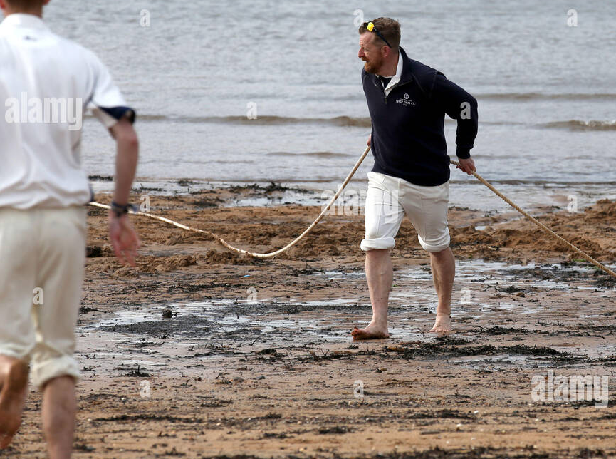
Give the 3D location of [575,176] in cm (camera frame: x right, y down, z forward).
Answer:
(395, -78, 3102)

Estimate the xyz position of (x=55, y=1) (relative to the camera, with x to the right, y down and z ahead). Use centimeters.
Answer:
(-730, -661, 6122)

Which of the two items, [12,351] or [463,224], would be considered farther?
[463,224]

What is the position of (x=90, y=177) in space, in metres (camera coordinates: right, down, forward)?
(-2.94, -0.70, 28.52)

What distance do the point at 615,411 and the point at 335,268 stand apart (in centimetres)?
814

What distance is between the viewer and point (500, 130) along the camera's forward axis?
3902 centimetres

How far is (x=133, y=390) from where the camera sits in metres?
11.6

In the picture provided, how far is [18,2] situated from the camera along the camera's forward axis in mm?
7291

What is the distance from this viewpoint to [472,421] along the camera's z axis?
1042 cm

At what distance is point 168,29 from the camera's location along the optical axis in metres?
55.8

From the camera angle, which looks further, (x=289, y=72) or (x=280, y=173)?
(x=289, y=72)

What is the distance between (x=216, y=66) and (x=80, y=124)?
138ft

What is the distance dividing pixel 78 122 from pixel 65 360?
2.78 ft

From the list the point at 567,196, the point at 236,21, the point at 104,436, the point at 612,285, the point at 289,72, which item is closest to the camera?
the point at 104,436

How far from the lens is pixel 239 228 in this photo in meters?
21.9

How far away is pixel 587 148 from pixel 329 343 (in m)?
22.6

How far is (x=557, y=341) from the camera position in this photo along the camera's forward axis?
47.1 ft

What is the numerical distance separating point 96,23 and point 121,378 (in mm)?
45105

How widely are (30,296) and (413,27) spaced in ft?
169

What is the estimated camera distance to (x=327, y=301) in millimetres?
16655

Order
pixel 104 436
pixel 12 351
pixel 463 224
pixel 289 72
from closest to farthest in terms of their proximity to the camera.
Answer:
pixel 12 351 < pixel 104 436 < pixel 463 224 < pixel 289 72

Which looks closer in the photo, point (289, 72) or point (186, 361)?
point (186, 361)

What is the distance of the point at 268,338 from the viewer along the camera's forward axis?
14.3 meters
